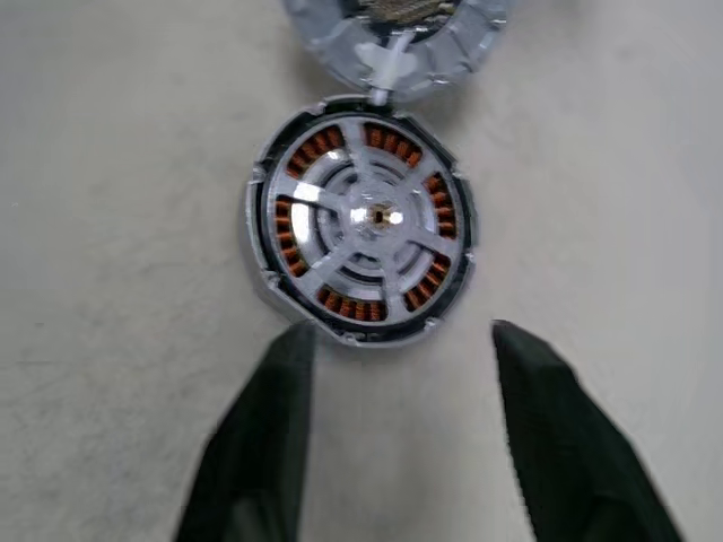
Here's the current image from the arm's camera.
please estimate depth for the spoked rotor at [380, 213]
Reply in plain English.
The spoked rotor at [380, 213] sits about 16.7 cm away.
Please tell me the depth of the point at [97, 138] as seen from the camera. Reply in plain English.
That's 15.2 cm.
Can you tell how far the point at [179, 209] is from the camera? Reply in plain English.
Roughly 16.1 cm.
